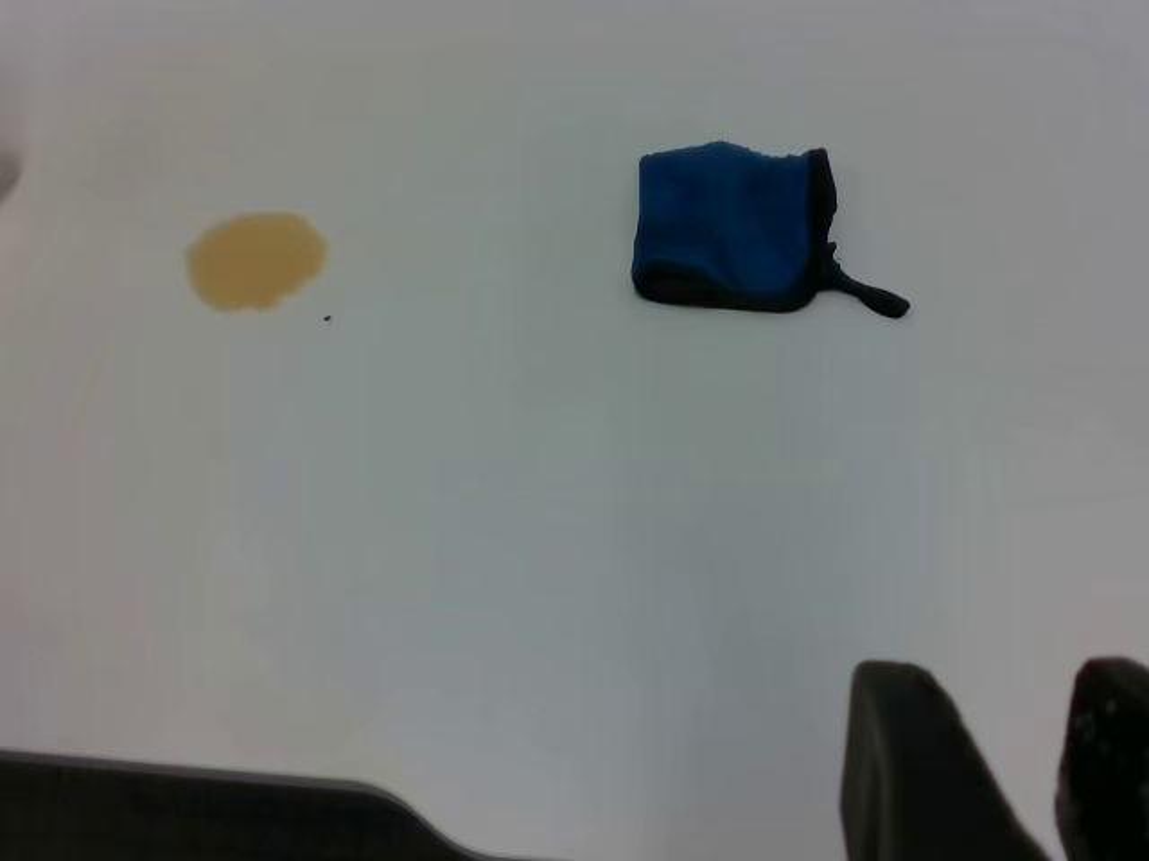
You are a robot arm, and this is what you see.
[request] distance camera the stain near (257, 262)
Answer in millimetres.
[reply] 619 millimetres, roughly.
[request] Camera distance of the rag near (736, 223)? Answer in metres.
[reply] It's about 0.614 metres away.
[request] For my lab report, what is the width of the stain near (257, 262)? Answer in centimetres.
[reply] The stain near (257, 262): about 7.8 centimetres.
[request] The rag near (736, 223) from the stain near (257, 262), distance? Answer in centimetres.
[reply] It's about 27.1 centimetres.
